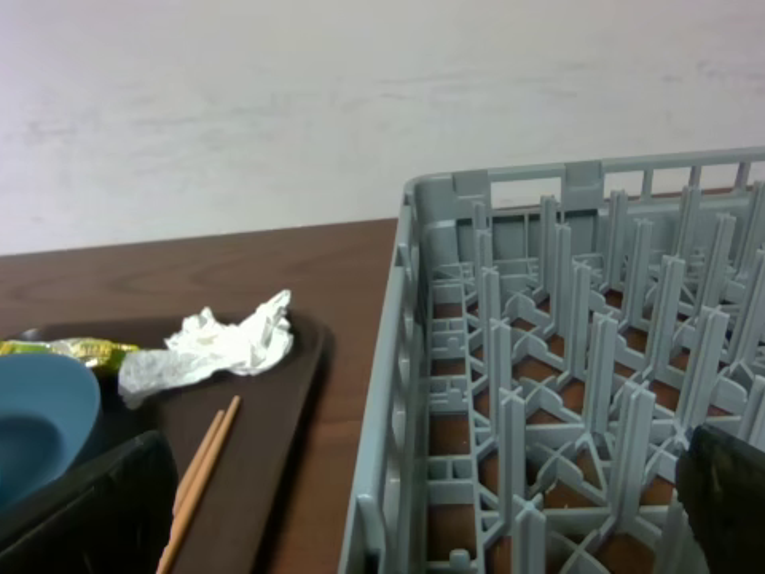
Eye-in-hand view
Moving sideways, through which edge could the chopsticks at (203, 464) leave the frame after the shorter trip: right or left? left
Say the tissue at (219, 342) is blown rightward. Does it drift toward the edge or the middle of the image? the middle
